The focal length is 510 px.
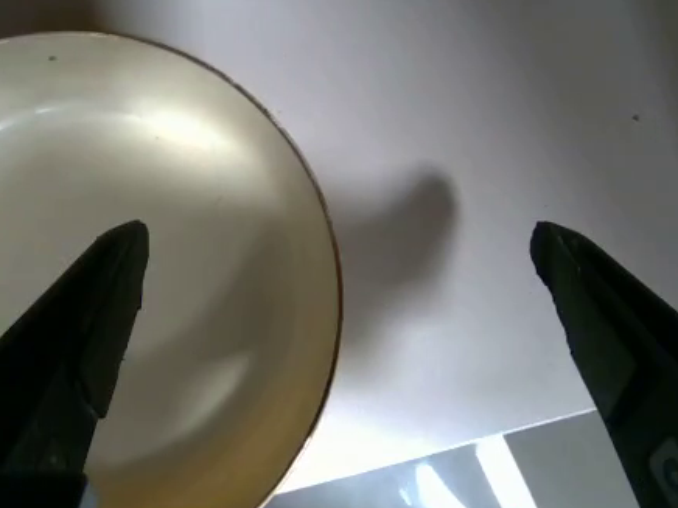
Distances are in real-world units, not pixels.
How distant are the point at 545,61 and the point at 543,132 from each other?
2.3 cm

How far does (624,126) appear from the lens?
6.69 inches

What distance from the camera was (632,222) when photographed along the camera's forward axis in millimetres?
170

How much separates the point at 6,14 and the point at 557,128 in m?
0.181

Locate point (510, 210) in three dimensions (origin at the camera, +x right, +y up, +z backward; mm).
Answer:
(55, 14, -168)

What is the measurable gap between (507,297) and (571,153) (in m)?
0.051

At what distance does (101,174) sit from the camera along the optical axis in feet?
0.508

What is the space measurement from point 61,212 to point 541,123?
155mm

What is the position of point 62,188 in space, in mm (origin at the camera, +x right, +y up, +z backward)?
(-87, 21, -154)

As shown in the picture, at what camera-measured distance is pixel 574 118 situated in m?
0.168

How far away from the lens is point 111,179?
15.5 cm

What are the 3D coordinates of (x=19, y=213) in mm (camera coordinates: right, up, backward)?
(-101, 13, -154)

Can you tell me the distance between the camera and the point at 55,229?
155mm

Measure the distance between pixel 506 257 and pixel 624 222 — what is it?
0.040 m

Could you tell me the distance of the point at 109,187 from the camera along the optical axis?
0.155 m

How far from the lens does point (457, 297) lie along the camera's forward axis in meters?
0.169

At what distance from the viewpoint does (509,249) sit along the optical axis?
0.168 metres
